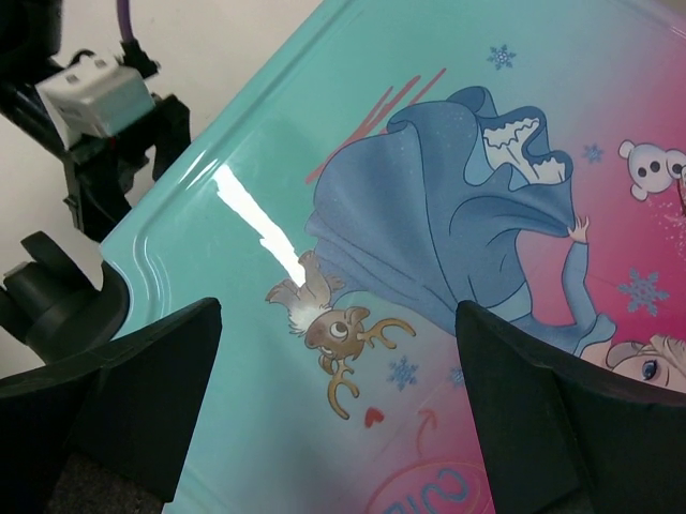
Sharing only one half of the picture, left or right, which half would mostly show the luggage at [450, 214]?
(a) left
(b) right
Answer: (b)
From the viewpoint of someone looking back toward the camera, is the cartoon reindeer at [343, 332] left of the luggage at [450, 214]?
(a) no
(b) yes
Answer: (a)
